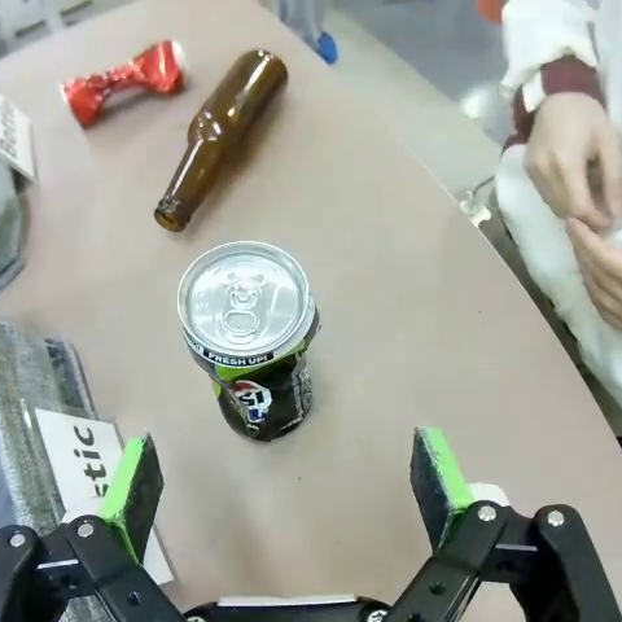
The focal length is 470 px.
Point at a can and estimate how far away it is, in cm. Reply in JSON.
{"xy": [249, 316], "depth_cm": 18.4}
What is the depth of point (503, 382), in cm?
29.5
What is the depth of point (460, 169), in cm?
155.2
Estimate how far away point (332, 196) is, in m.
0.368
